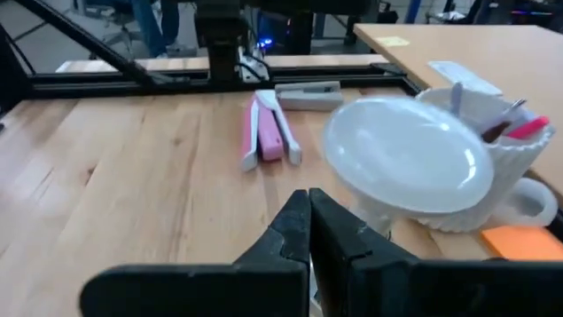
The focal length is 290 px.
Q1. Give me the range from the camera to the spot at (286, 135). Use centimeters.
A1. 40.4 cm

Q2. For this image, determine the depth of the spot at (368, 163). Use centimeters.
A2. 13.7 cm

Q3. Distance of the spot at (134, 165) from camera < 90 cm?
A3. Yes

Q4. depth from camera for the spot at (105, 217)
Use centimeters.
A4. 31.5 cm

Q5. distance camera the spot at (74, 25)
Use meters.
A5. 0.458 m

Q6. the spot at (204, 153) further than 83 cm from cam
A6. No

